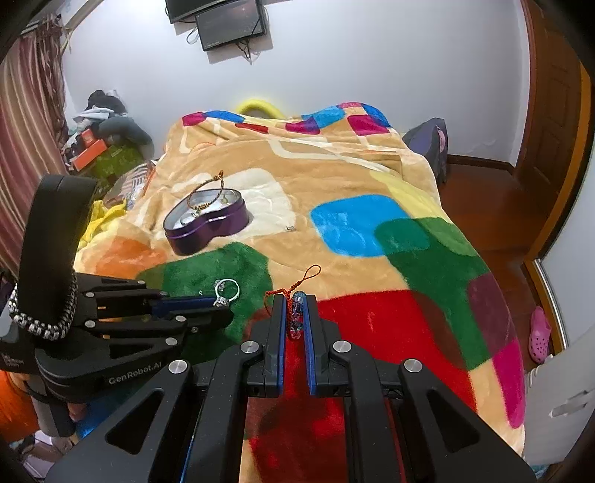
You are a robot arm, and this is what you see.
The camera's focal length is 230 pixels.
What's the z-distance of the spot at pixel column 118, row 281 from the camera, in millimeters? 153 mm
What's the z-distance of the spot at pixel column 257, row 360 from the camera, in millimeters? 75 mm
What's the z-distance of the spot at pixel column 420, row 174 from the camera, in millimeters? 419 mm
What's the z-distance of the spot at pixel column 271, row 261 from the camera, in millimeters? 198 mm
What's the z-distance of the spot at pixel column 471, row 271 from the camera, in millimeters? 172 mm
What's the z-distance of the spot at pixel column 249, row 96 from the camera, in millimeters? 1242 mm
